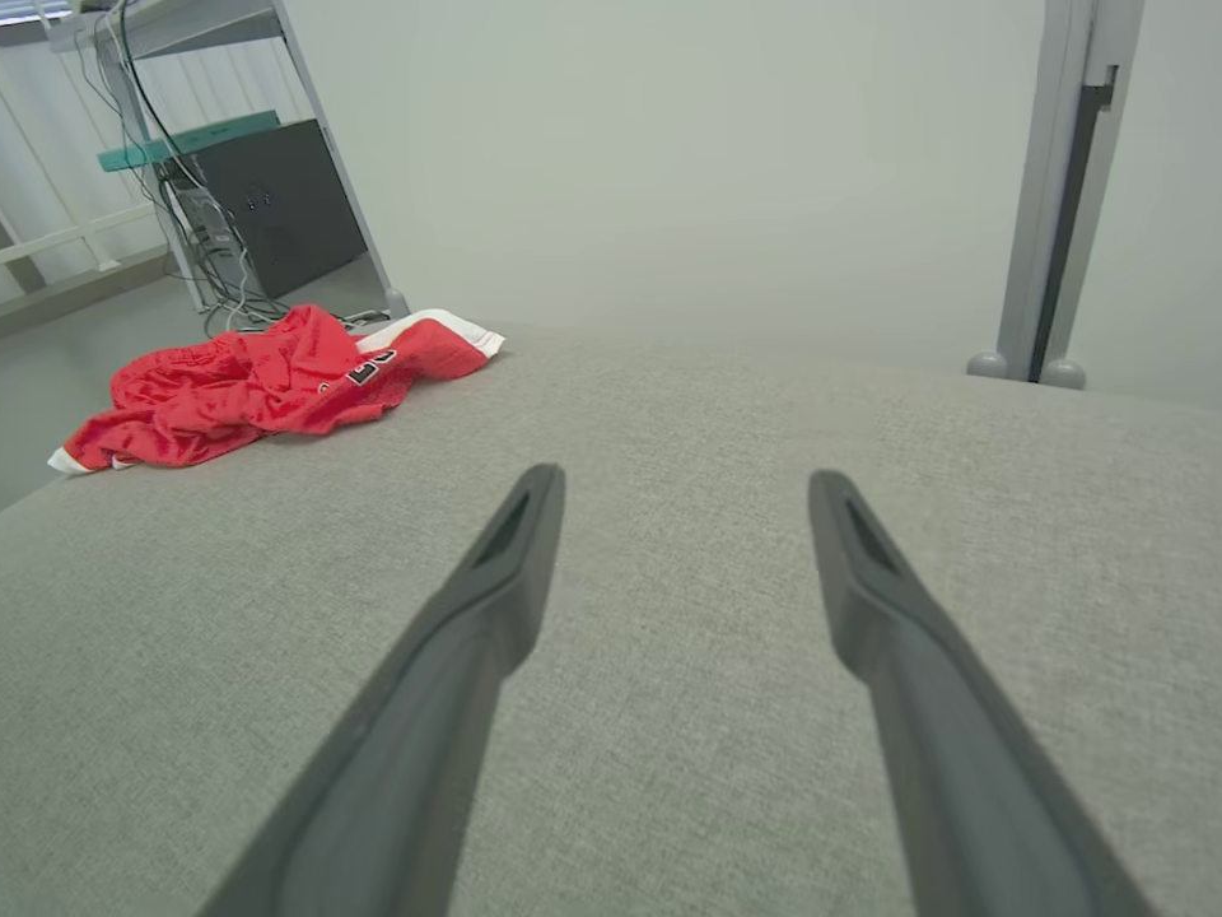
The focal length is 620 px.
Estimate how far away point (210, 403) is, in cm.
40.7
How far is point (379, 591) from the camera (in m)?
0.28
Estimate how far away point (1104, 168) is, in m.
0.51
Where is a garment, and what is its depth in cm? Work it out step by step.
Pixel: (265, 383)
Endpoints: (67, 441), (457, 328)
Apparent size = √((457 − 67)² + (441 − 328)²) = 406 px
Real size ≈ 29.1 cm
Distance = focal length × real size / apparent size = 620 × 29.1 / 406 = 44.4 cm
